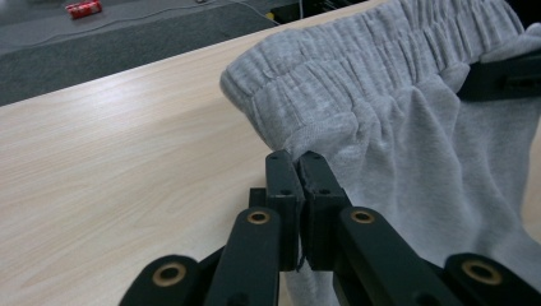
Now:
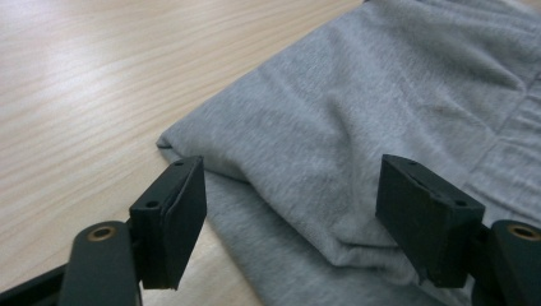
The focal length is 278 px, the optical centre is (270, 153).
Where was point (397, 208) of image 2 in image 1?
on the gripper
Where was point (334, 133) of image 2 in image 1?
out of view
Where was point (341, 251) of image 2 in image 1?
out of view
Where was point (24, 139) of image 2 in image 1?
out of view
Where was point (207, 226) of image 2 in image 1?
out of view
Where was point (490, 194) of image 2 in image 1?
out of view
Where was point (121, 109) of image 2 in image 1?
out of view
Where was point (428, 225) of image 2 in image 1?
on the gripper
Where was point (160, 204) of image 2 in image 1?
on the gripper
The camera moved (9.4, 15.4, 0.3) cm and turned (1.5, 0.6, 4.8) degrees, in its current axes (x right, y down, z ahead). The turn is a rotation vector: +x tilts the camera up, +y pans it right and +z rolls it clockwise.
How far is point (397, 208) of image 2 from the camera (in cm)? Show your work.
Match in image 1: it moves with the camera, so can't triangulate
Estimated depth ≈ 8.2 cm
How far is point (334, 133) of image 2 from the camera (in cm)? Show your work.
Match in image 1: out of view, so can't triangulate
Estimated depth ≈ 16.1 cm
